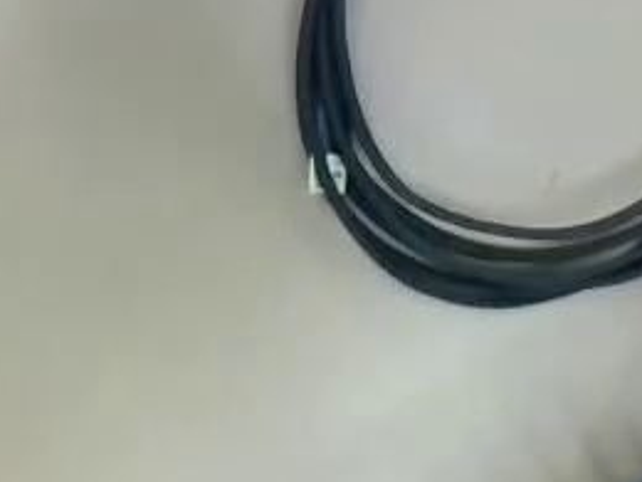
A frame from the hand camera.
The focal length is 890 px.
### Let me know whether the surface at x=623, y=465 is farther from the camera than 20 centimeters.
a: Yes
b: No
a

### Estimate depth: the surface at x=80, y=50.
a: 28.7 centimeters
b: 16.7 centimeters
a

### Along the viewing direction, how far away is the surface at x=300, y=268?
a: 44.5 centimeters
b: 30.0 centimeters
b

